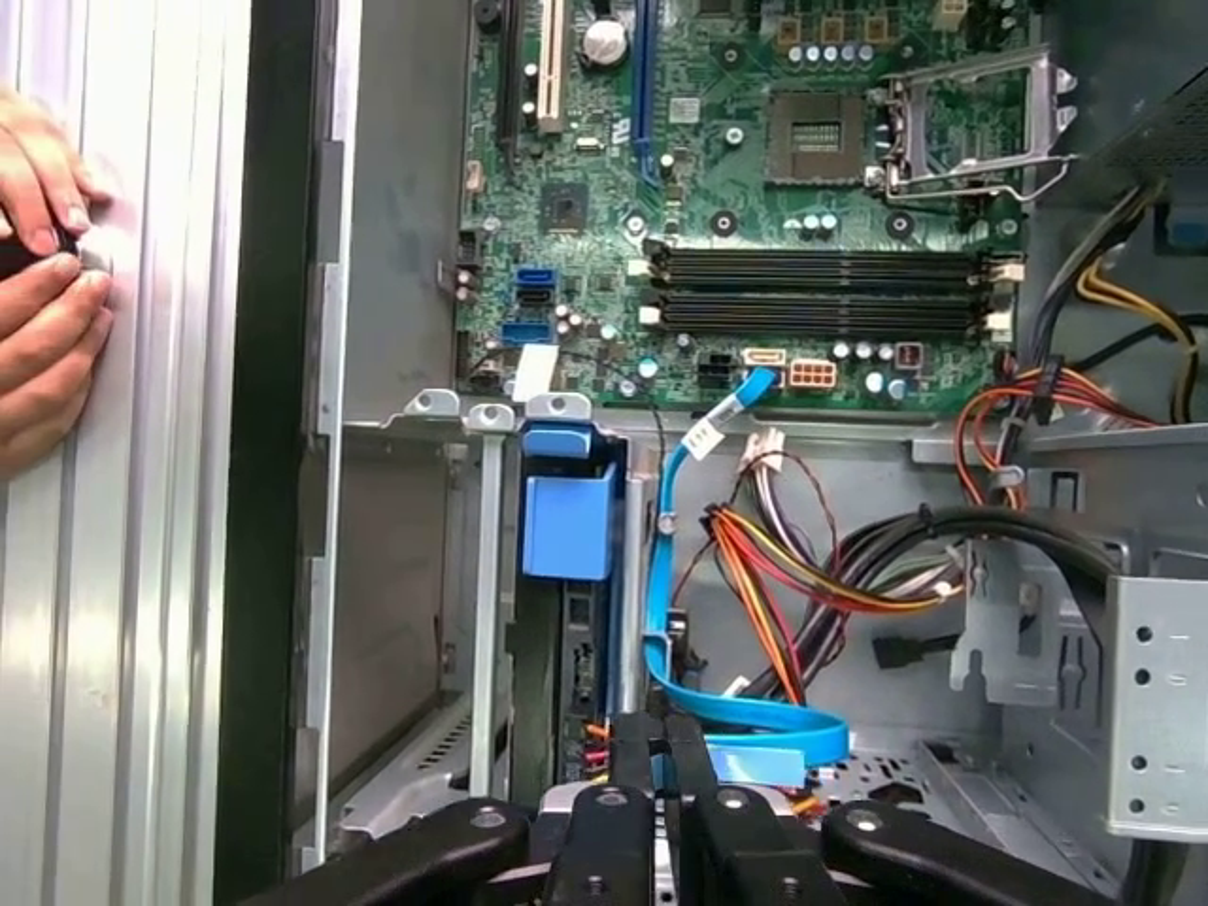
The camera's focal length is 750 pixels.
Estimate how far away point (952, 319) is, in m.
0.312
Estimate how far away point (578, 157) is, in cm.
34.0
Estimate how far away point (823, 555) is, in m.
0.333
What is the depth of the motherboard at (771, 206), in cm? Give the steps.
True size ≈ 24.4 cm
Edge pixels: (463, 206), (1022, 206)
Apparent size = 1022 − 463 = 559 px
Depth = focal length × true size ÷ apparent size = 750 × 24.4 ÷ 559 = 32.7 cm
